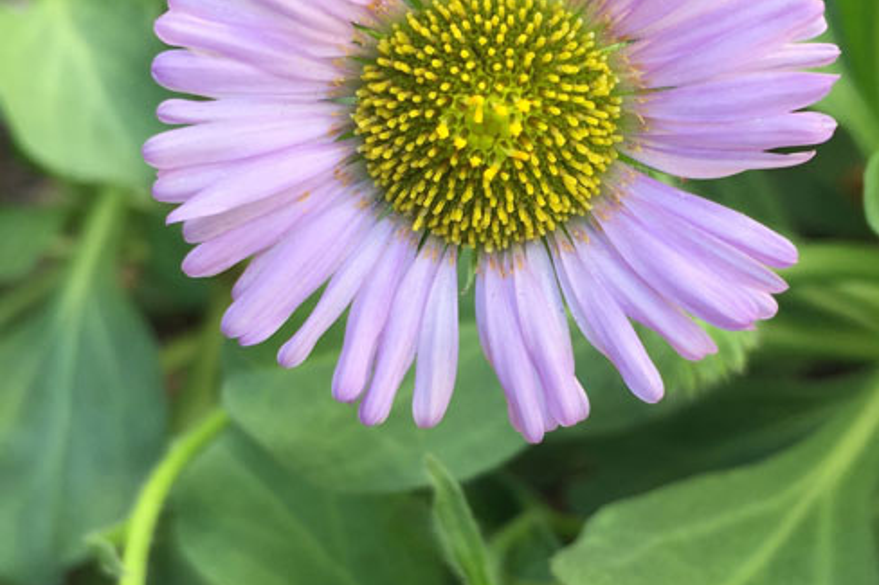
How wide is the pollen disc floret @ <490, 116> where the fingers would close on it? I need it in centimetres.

It's about 1.6 cm across.

